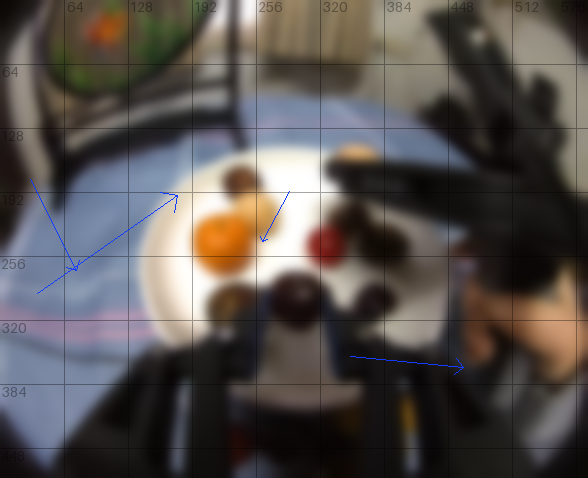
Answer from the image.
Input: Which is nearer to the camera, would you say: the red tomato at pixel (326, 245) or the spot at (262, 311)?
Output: spot at (262, 311)
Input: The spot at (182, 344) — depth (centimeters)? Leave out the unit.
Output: 10.9
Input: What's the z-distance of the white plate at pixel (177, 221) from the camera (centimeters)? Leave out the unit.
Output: 18.4
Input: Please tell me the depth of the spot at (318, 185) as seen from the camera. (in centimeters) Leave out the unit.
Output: 24.4
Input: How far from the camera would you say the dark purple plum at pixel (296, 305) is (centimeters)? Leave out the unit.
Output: 10.3
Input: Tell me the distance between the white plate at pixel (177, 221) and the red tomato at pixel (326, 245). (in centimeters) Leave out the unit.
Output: 13.2
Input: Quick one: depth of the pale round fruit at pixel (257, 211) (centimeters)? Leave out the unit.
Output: 18.0
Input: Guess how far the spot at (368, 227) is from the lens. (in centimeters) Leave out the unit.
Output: 18.7
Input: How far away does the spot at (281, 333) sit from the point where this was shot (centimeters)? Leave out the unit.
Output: 14.2
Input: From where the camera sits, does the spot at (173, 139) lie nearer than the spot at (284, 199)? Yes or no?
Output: no
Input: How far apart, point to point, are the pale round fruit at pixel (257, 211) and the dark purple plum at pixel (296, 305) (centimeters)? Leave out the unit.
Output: 9.8
